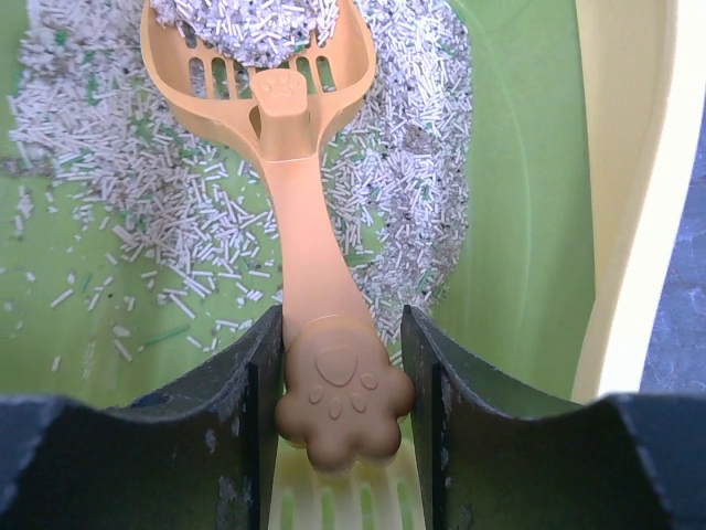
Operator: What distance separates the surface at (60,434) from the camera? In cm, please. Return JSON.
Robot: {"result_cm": 3.6}
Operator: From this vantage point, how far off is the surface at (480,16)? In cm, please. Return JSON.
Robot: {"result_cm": 25.5}
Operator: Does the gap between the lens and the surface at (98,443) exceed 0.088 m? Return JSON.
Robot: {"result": false}
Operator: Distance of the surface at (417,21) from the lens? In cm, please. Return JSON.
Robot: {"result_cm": 26.1}
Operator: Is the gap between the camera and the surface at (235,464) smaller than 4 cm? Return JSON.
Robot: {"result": false}
